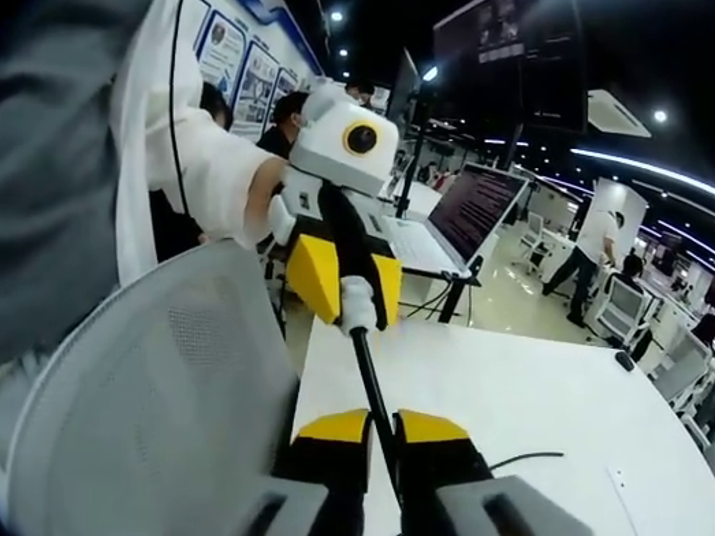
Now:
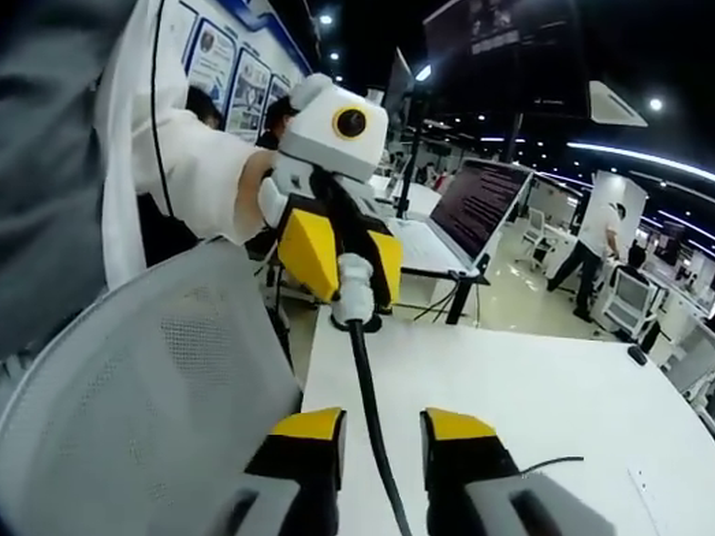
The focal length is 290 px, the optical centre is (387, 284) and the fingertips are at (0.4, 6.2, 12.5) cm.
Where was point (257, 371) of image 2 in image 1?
[259, 363]
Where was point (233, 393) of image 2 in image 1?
[235, 384]
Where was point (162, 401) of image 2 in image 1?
[171, 389]
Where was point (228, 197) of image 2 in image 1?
[239, 203]
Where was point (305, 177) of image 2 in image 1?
[314, 194]
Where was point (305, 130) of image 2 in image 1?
[316, 145]
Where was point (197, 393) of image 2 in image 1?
[202, 384]
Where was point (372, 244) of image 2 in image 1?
[374, 267]
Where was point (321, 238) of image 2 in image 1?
[326, 265]
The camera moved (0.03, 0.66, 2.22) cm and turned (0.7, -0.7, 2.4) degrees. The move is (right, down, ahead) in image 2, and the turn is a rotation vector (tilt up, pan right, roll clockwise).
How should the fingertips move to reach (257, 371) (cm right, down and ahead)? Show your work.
Same point in image 1: (259, 363)
Lens distortion: too large to triangulate
Depth ≈ 31.2 cm
Right of the camera ≈ -15.5 cm
Down from the camera ≈ 10.4 cm
Offset = (right, down, depth) − fingertips = (-15.5, 10.4, 31.2) − (0.4, 6.2, 12.5) = (-15.9, 4.2, 18.7) cm
Between the fingers? no
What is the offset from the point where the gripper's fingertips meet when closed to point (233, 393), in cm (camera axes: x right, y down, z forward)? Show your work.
Same point in image 1: (235, 384)
Lens distortion: too large to triangulate
Depth ≈ 25.5 cm
Right of the camera ≈ -16.0 cm
Down from the camera ≈ 11.3 cm
Offset = (right, down, depth) − fingertips = (-16.0, 11.3, 25.5) − (0.4, 6.2, 12.5) = (-16.4, 5.1, 13.0) cm
Between the fingers? no
